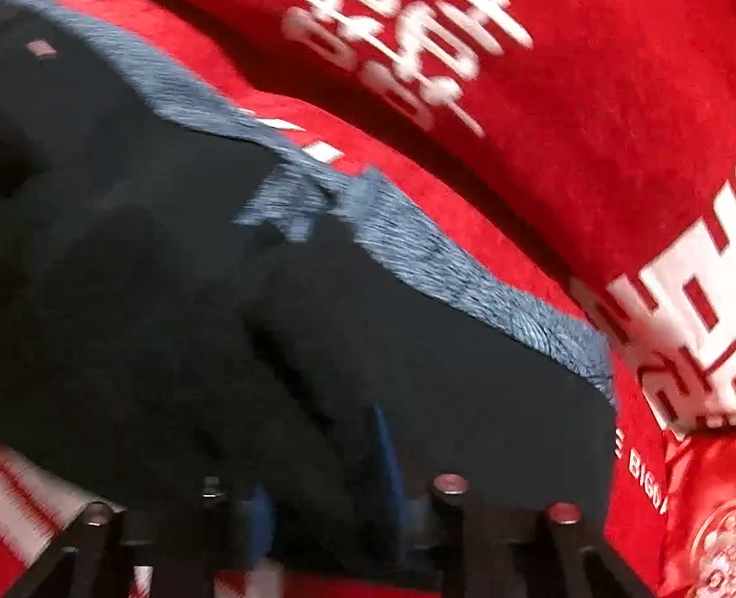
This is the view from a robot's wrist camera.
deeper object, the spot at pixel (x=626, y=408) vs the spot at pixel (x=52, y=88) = the spot at pixel (x=626, y=408)
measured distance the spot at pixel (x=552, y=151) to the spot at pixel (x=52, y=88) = 12.9 inches
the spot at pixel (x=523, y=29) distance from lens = 8.1 inches
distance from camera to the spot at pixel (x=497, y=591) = 1.9 inches
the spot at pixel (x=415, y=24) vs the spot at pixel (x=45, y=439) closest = the spot at pixel (x=45, y=439)
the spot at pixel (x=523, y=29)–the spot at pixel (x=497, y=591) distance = 11.7 inches
